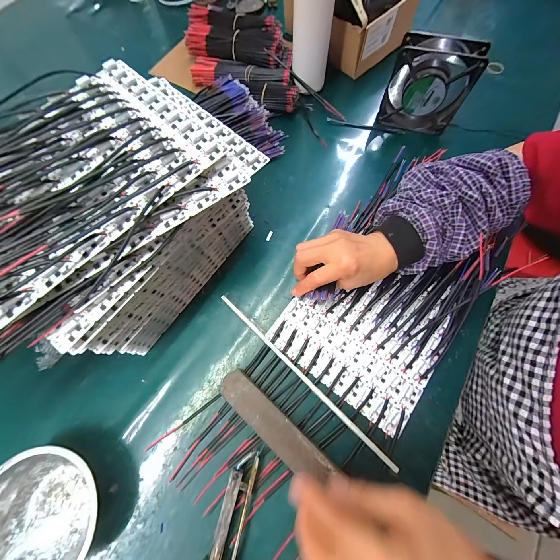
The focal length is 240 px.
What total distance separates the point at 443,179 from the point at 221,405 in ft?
1.286

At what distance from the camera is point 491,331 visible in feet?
1.014

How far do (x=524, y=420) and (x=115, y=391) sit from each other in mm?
432

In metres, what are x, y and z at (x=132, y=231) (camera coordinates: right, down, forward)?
(-0.132, -0.043, 0.218)

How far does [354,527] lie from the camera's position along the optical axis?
185mm

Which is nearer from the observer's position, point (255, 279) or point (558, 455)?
point (558, 455)

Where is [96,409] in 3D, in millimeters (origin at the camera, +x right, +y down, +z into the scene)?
(-232, 163, 308)

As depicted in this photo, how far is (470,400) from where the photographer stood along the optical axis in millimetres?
301

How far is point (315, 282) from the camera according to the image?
0.299 metres

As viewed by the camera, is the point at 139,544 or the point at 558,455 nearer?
the point at 558,455

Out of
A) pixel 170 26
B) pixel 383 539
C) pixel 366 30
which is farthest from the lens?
pixel 170 26

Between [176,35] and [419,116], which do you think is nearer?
[419,116]

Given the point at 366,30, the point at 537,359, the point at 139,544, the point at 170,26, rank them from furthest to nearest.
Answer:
the point at 170,26, the point at 366,30, the point at 139,544, the point at 537,359

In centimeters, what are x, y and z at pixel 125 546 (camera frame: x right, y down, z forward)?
(-16.4, 28.2, 25.8)

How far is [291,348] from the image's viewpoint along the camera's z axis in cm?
32.5

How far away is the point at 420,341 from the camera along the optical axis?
0.317 meters

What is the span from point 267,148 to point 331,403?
16.47 inches

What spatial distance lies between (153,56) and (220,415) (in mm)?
954

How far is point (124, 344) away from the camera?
28.1cm

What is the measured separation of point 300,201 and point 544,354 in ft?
1.103

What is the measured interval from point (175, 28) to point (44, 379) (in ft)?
2.704

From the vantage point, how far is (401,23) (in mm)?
454

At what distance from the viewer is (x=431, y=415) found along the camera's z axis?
11.55 inches
